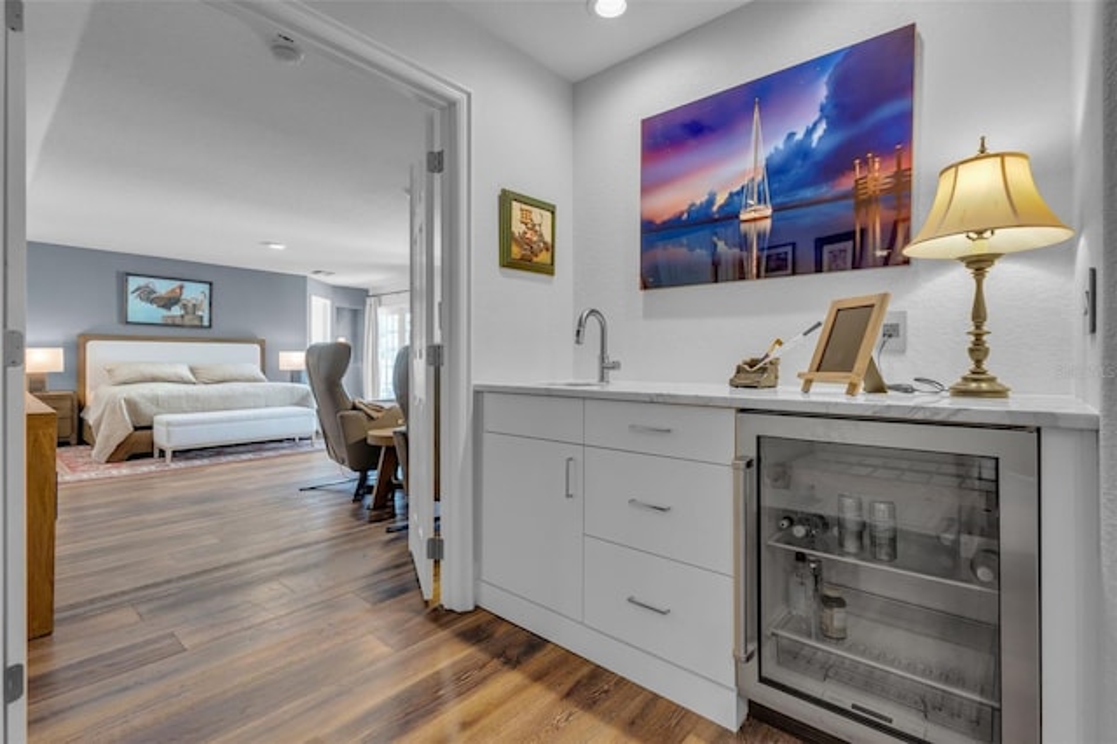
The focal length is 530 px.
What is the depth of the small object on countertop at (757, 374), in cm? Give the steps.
Edge pixels: (729, 379), (779, 379)
Real size ≈ 15.9 cm
Size in the image = 779 - 729 = 50 px
Depth = focal length * real size / size in the image = 530 * 15.9 / 50 = 168.5 cm
